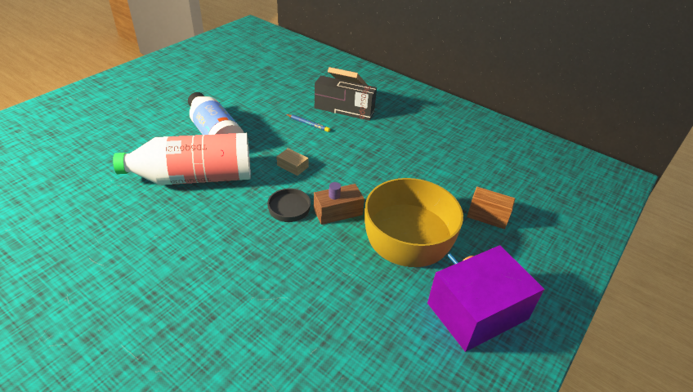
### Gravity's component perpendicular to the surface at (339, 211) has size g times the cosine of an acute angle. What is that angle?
90 degrees.

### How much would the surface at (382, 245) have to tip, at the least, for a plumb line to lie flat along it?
7 degrees.

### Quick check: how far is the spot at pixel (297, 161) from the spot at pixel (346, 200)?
4.9 inches.

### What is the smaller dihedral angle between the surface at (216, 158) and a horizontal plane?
53 degrees.

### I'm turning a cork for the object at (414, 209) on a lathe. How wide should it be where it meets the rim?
4.8 inches.

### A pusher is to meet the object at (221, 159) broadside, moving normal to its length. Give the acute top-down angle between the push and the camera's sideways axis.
78 degrees.

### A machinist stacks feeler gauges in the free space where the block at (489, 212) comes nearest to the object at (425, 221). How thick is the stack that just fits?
1.2 inches.

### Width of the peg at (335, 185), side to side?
0.6 inches.

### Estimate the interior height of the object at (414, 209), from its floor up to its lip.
1.7 inches.

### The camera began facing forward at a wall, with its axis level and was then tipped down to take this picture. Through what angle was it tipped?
42 degrees.

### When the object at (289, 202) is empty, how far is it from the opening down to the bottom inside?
0.3 inches.

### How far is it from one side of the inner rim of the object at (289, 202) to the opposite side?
2.2 inches.

